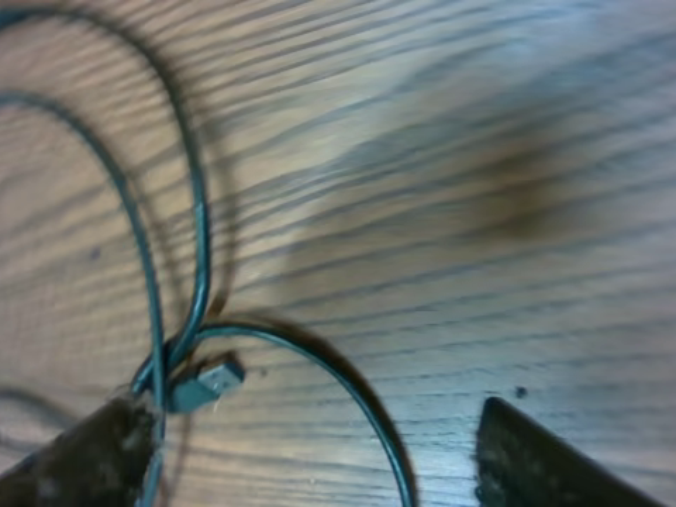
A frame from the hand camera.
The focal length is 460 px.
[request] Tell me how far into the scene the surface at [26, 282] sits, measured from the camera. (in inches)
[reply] 7.7
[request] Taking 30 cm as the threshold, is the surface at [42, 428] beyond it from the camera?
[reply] No
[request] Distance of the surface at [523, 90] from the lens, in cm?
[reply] 12.2
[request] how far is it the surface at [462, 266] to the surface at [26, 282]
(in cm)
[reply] 18.3
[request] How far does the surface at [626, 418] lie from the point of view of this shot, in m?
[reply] 0.135
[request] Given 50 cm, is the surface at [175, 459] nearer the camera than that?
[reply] Yes
